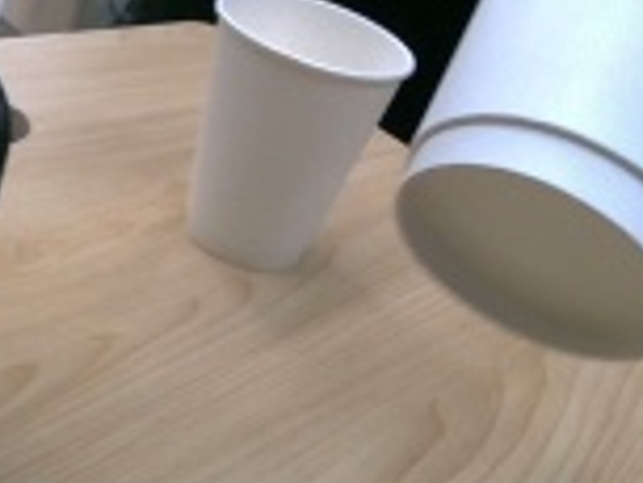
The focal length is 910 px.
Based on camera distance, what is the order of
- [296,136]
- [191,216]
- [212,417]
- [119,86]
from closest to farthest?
[212,417] < [296,136] < [191,216] < [119,86]

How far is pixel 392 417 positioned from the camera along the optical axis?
0.37m

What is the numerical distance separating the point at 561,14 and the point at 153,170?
321 mm

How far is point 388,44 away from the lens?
417 mm

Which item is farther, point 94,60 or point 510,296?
point 94,60

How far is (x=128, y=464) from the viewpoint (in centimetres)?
30.4

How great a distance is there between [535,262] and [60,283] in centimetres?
23.6

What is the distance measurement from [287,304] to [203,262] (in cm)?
4.4

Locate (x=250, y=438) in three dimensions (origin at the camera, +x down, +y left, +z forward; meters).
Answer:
(0.072, 0.027, 0.334)

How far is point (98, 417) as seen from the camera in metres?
0.32

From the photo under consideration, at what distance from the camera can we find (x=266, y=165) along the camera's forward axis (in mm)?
392

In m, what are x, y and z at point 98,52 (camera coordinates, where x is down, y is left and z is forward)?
(-0.122, 0.143, 0.571)

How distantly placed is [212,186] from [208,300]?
0.05 metres

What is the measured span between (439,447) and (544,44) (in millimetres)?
221

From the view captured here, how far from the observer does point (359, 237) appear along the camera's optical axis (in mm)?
485

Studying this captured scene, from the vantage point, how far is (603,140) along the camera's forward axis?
0.17 m

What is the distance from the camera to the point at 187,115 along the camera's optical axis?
538 millimetres

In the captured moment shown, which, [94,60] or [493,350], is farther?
[94,60]

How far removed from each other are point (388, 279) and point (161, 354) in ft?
0.47

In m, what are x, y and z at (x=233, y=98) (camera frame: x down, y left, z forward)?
(-0.061, 0.038, 0.382)

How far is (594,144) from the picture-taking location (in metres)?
0.17

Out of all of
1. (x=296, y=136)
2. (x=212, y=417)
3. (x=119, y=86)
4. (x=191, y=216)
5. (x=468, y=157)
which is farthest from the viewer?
(x=119, y=86)
